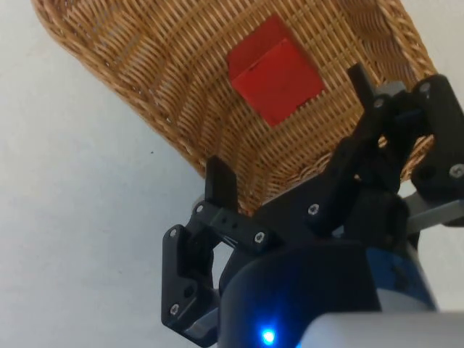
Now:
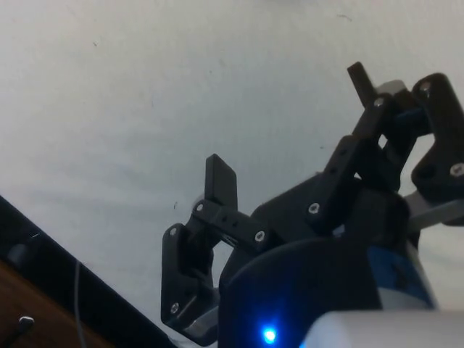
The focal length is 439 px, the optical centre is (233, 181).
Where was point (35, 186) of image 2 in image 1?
out of view
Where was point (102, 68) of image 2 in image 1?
[127, 286]
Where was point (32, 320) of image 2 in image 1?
out of view
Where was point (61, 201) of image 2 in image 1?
out of view
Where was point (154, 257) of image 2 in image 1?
out of view
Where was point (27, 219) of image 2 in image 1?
out of view
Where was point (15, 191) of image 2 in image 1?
out of view
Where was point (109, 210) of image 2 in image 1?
out of view
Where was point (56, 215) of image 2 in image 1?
out of view
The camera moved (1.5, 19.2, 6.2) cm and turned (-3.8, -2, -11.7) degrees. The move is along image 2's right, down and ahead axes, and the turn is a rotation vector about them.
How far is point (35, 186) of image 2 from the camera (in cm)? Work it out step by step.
Match in image 1: out of view, so can't triangulate
Depth by eye ~ 63.5 cm
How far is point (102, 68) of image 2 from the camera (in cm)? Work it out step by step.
Match in image 1: (127, 286)
Lens distortion: small
With the camera's turn undone = (127, 286) rotated by (3.8, 2, 11.7) degrees = (128, 234)
Disparity in y = 234 - 68 = 166 px
Pixels from centre = 234 - 181 = 53 px
Depth = (focal length * move down - pixels from centre * move ahead) / disparity = (439 * 19.2 - 53 * 6.2) / 166 = (8428.8 - 328.6) / 166 = 8100.2 / 166 = 48.8 cm
